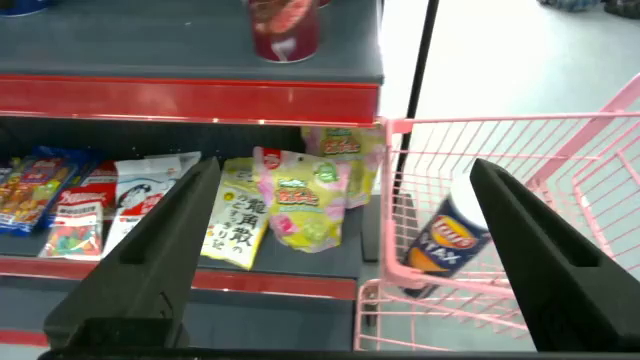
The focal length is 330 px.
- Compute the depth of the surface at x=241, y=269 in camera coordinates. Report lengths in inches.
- ~24.8 inches.
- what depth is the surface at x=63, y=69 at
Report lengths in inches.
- ~12.9 inches.
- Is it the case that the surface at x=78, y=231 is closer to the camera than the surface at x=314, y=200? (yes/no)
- No.
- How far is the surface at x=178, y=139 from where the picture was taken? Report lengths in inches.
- ~30.6 inches.
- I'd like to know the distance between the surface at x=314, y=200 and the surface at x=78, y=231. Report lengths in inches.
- ~19.6 inches.
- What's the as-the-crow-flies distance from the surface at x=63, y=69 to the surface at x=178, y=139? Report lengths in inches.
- ~18.0 inches.
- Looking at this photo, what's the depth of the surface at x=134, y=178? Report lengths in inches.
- ~28.3 inches.
